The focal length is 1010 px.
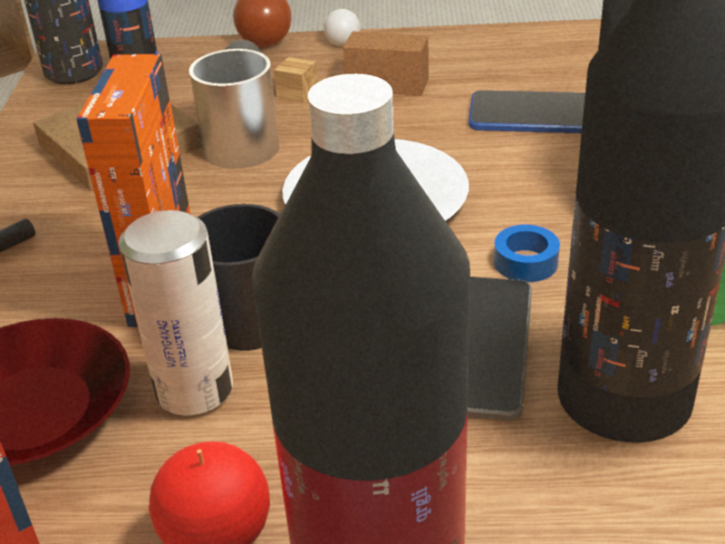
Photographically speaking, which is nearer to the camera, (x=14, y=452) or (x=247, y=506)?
(x=247, y=506)

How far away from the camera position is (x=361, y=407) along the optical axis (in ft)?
1.30

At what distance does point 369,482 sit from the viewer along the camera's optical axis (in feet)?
1.38

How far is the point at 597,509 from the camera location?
59.7 cm

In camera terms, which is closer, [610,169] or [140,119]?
[610,169]

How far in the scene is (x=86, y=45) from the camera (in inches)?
41.45

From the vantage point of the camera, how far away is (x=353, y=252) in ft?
1.21

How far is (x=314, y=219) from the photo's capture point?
0.37 m

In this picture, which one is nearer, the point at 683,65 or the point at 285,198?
the point at 683,65

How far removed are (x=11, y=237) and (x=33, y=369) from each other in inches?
6.38

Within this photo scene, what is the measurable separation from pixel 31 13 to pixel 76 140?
188mm

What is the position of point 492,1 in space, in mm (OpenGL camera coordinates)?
(362, 753, -2820)

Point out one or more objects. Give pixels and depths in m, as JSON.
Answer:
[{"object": "bottle", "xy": [365, 336], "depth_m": 0.374}, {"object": "mug", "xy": [235, 108], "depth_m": 0.883}, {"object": "box", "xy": [390, 59], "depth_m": 0.997}]

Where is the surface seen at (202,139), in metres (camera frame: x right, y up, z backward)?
(-0.146, 0.121, -0.922)

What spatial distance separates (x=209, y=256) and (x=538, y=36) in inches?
24.36

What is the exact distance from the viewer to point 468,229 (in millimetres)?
827

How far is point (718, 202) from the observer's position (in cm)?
53.3

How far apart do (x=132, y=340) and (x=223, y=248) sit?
9.5 cm
